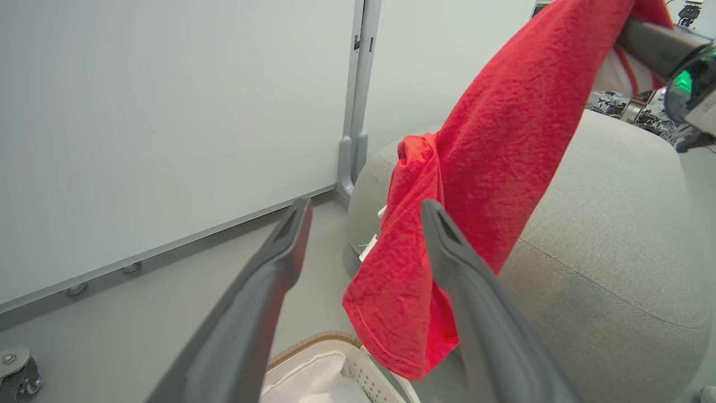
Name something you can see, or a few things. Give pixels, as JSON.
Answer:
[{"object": "small white tag", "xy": [370, 246]}]

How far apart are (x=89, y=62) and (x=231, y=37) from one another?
0.715ft

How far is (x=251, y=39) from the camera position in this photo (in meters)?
0.507

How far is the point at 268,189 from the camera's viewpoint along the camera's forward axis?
70.5cm

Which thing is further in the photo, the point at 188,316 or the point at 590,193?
the point at 188,316

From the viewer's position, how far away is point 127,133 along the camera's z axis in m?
0.443

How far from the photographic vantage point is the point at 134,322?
0.510 m

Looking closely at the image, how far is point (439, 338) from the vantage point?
25.8cm

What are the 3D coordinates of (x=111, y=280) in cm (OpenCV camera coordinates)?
(-54.9, 19.7, 57.4)

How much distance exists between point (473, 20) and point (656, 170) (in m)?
0.716

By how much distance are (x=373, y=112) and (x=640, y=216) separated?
0.647m

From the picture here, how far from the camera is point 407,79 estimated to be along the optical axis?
85.8 cm

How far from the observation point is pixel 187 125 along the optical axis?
503 millimetres

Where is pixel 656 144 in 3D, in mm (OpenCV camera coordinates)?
(816, -130, 699)

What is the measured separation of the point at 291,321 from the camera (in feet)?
1.829

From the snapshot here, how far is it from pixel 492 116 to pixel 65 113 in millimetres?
567

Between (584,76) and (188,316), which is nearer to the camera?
(584,76)

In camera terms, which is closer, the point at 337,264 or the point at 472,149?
the point at 472,149
